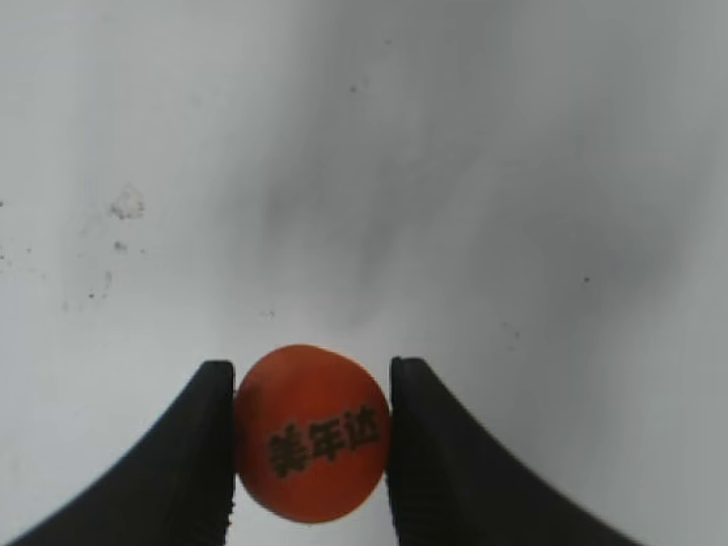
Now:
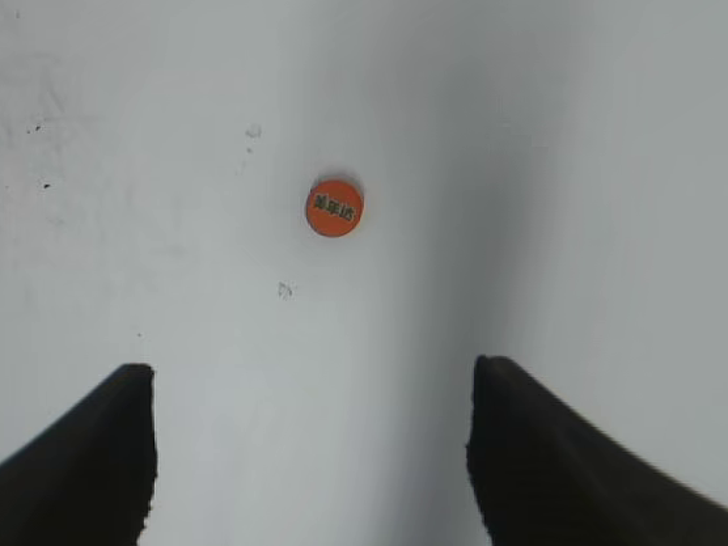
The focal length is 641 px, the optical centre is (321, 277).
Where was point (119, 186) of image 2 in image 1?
out of view
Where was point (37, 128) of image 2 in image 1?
out of view
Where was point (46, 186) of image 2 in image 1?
out of view
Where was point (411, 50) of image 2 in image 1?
[475, 43]
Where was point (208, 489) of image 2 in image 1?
out of view
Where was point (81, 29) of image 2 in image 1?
out of view
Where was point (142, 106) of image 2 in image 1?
out of view
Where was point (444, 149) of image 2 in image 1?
[533, 262]
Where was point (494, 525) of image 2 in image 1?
on the gripper
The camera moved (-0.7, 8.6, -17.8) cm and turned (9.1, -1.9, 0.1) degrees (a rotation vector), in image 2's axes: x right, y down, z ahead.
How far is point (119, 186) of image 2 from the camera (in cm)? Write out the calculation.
Match in image 1: out of view, so can't triangulate
Depth ≈ 33.7 cm
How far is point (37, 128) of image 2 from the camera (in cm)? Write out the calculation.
Match in image 1: out of view, so can't triangulate
Depth ≈ 33.5 cm
